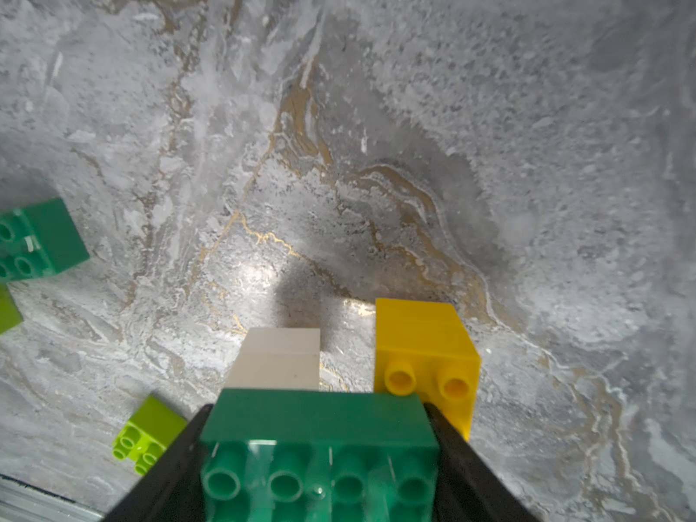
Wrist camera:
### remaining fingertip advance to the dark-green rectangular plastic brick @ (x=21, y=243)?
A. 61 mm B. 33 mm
A

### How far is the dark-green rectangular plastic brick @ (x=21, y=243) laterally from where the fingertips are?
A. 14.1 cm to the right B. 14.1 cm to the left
B

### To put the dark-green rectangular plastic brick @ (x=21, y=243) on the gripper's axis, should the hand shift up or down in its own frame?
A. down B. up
B

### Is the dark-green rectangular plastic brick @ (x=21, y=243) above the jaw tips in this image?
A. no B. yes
B

